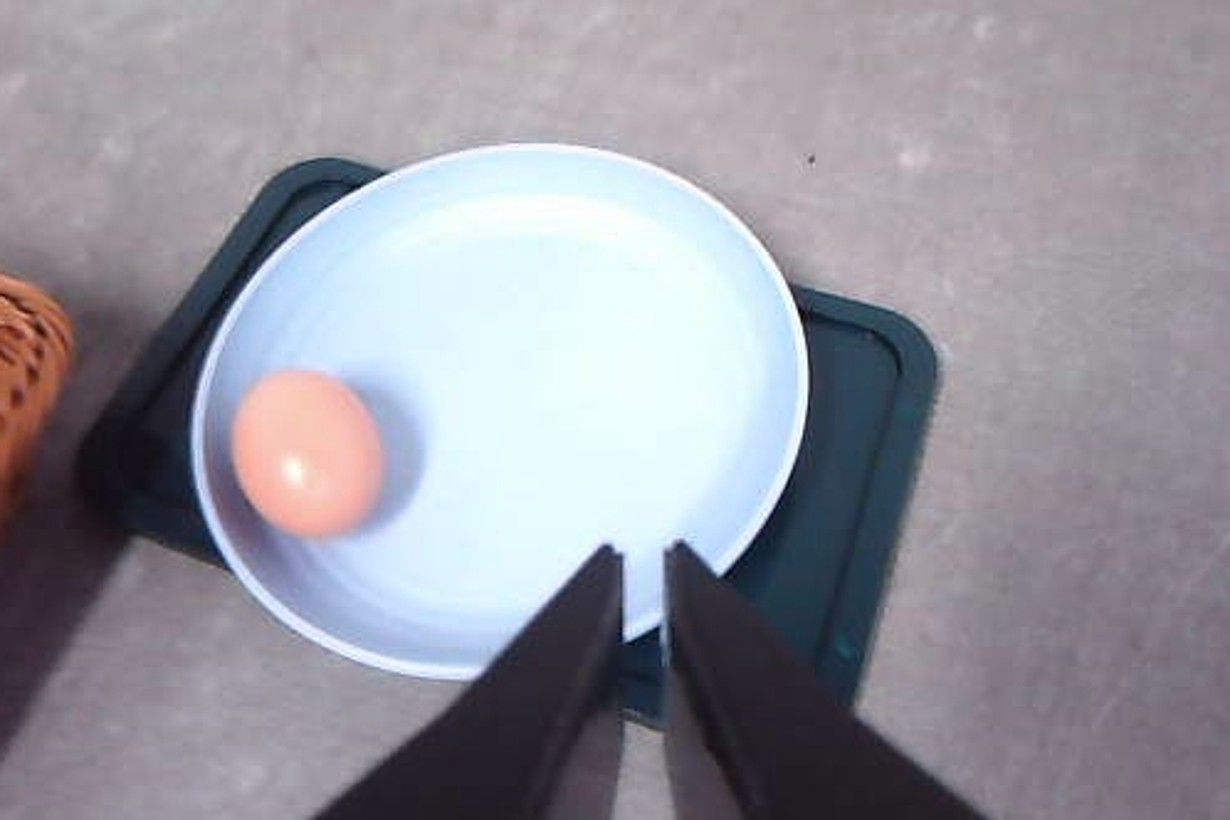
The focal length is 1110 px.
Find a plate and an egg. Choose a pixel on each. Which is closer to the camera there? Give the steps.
Plate: at (564, 337), depth ≈ 39.7 cm
Egg: at (307, 445), depth ≈ 33.7 cm
Comparison: 33.7 < 39.7
Closer: egg
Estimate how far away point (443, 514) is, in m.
0.362
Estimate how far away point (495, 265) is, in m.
0.414
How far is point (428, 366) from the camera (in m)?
0.392
